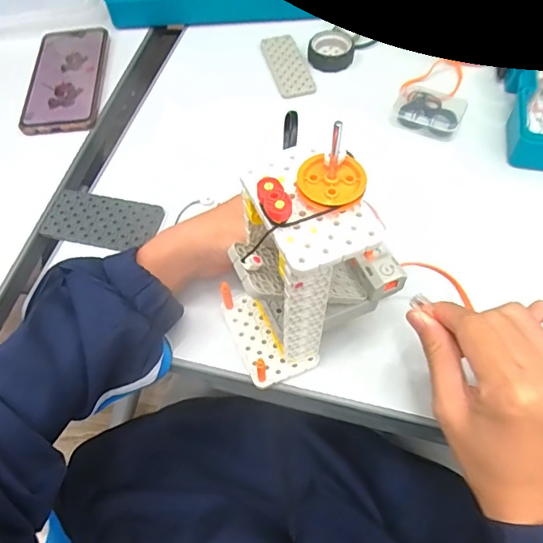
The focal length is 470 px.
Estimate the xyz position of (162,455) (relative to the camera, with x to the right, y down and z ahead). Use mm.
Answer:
(-104, 177, 447)

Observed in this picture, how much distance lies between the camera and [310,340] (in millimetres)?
312

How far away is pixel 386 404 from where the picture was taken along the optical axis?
0.332 m

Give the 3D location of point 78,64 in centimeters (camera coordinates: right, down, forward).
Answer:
(-21.3, -22.7, 52.1)

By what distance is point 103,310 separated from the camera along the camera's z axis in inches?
11.70

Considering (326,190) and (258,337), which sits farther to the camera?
(258,337)

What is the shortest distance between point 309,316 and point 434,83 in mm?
331

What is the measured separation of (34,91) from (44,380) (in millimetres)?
339

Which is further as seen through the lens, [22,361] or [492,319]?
[22,361]

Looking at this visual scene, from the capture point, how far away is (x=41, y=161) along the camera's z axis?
602 mm

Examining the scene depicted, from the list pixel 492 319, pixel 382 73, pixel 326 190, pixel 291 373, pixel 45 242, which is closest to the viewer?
pixel 326 190

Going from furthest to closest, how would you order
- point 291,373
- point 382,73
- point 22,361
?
1. point 382,73
2. point 291,373
3. point 22,361

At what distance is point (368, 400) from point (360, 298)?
0.255ft

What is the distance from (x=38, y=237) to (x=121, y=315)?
0.161m

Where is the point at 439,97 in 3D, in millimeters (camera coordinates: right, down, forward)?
(163, -168, 464)

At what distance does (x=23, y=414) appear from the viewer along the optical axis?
0.980 ft

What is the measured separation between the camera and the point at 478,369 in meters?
0.242

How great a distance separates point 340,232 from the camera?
0.233 metres

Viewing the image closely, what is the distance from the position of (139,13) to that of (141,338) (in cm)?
43.0

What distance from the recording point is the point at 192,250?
340 mm

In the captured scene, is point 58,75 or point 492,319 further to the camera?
point 58,75

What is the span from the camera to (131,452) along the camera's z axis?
453 millimetres

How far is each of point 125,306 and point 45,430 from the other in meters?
0.104
